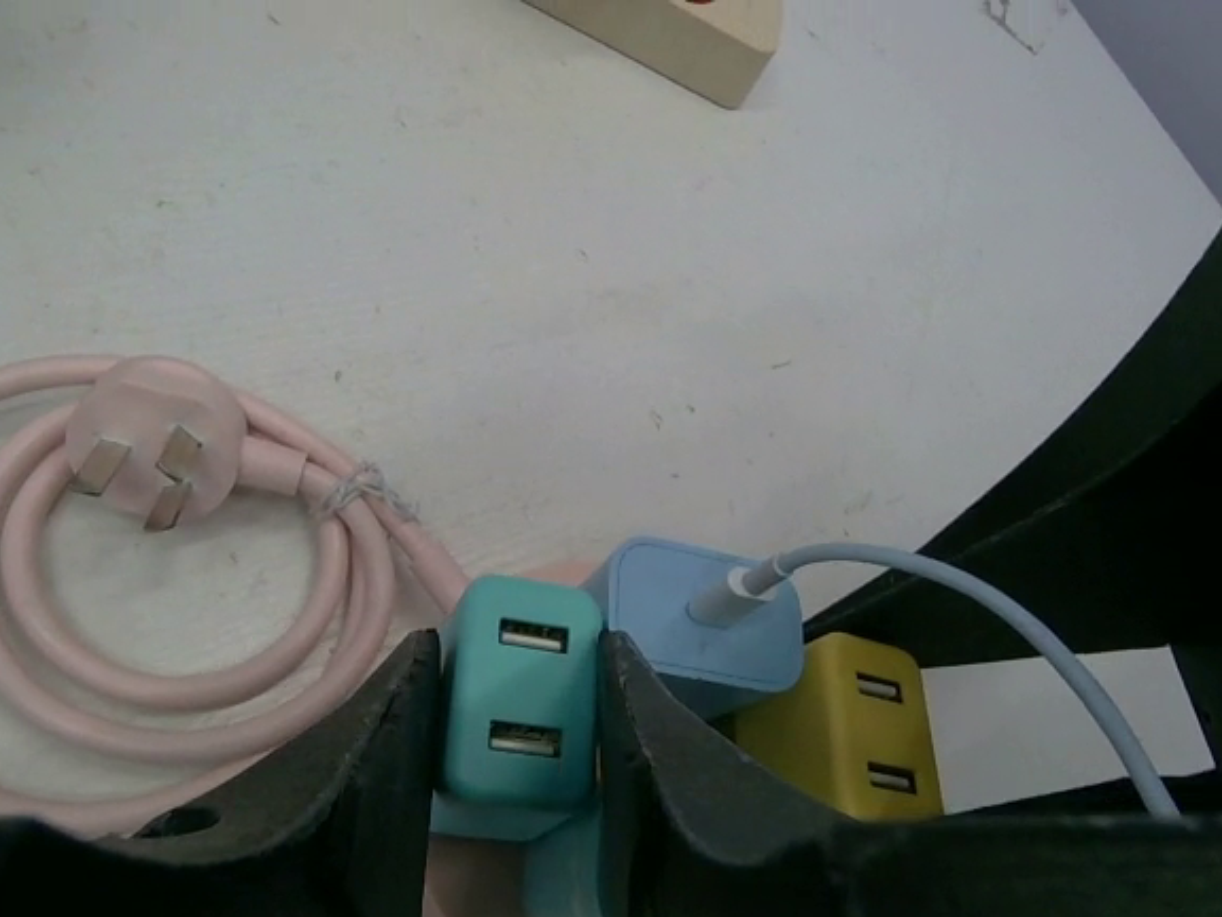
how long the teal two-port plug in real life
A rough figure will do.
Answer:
46 mm
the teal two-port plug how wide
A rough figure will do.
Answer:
25 mm
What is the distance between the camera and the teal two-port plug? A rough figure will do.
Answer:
137 mm
